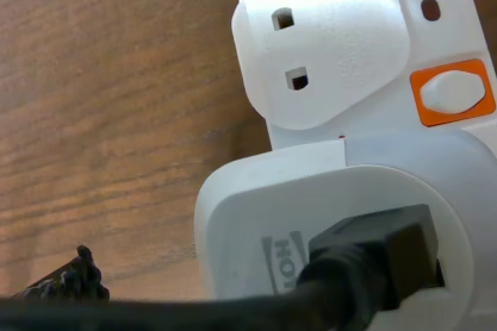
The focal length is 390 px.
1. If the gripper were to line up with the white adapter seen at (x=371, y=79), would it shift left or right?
right
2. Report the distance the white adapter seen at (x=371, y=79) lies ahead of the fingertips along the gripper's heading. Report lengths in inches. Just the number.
1.2
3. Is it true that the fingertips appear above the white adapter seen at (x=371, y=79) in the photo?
no
